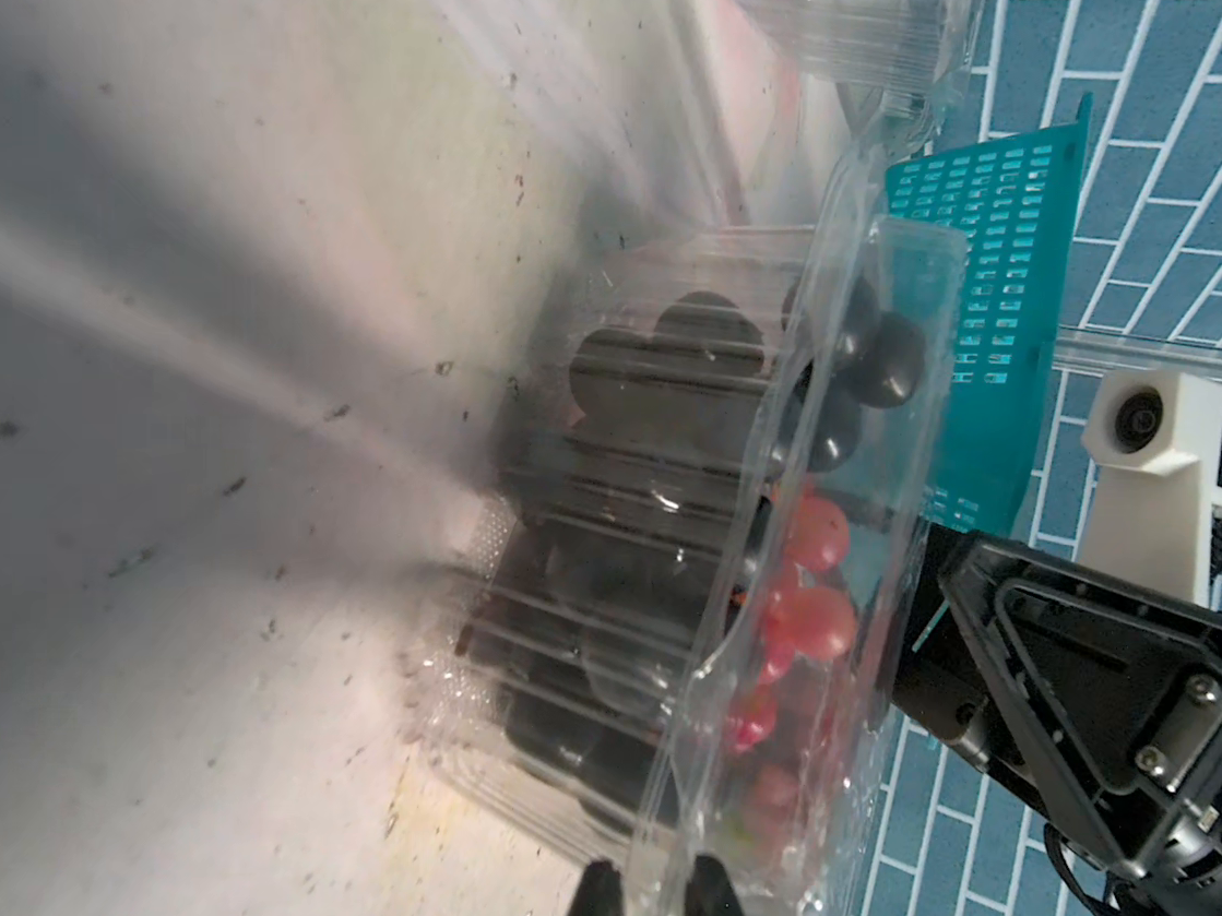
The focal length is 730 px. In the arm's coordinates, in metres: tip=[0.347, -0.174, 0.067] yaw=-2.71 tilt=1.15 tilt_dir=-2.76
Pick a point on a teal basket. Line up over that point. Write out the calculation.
Teal basket: pixel (999, 189)
Going straight down, the gripper lands at: (332, 719)
Error right in the image ≈ 0.380 m
Error up in the image ≈ 0.011 m
Image right, in the arm's axes = (cos(yaw), sin(yaw)) = (cos(-2.71), sin(-2.71)) = (-0.908, -0.418)
Image up, in the arm's axes = (-sin(yaw), cos(yaw)) = (0.418, -0.908)
Move = error right × image right + error up × image up = 0.380 × (-0.908, -0.418) + 0.011 × (0.418, -0.908) = (-0.340, -0.169) m
Goal = tip + move = (0.347, -0.174) + (-0.340, -0.169) = (0.007, -0.343) m
Length of the move = √((-0.340)² + (-0.169)²) = 0.380 m
Already lined up (within 0.02 m)? 0.380 ≥ 0.02, so no
